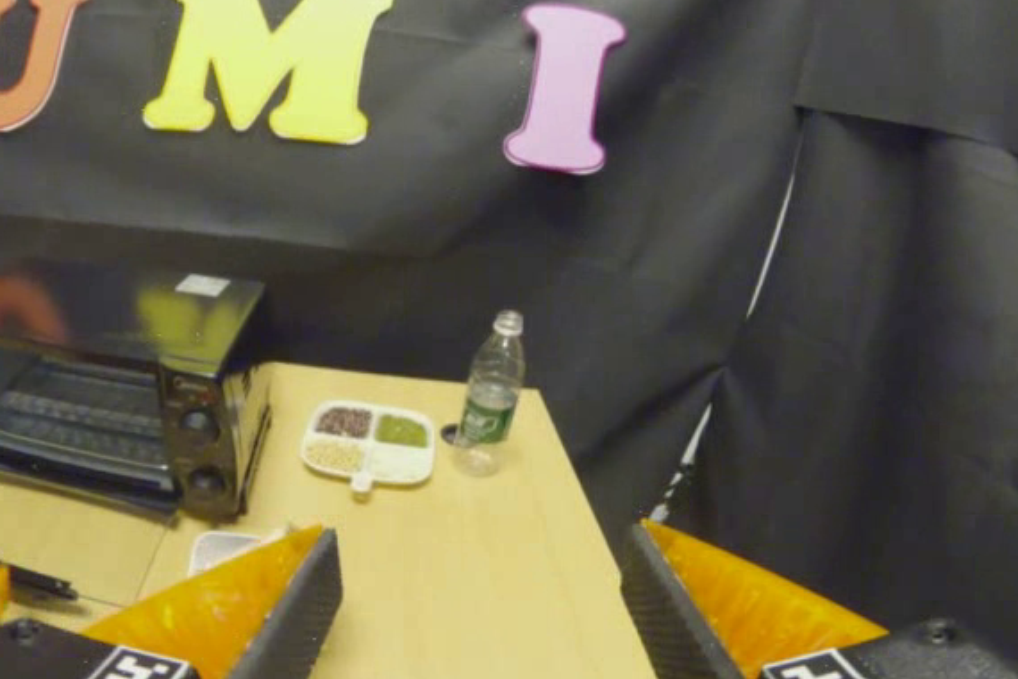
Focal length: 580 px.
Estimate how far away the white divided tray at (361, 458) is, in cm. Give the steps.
Real size ≈ 16.3 cm
Edge pixels: (301, 435), (433, 462)
Size in pixels = √((433 - 301)² + (462 - 435)²) = 135 px
Distance from the camera = focal length · real size / size in pixels = 580 · 16.3 / 135 = 70.0 cm
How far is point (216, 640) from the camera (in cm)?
8.5
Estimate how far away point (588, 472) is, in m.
1.07
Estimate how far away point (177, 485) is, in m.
0.49
